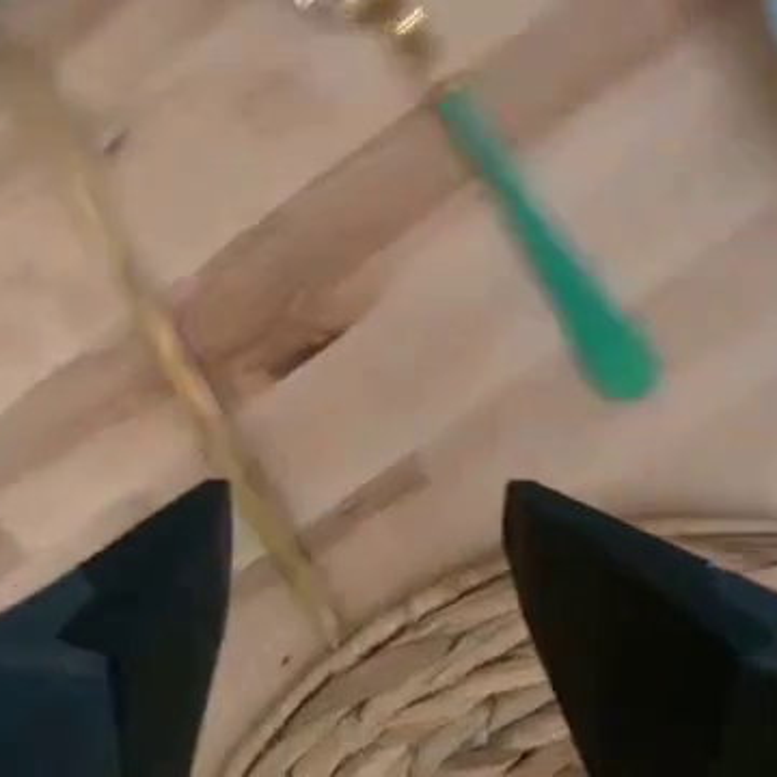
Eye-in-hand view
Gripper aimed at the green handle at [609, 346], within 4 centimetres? No
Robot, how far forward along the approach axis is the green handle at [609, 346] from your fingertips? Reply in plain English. The green handle at [609, 346] is 12.1 centimetres ahead.
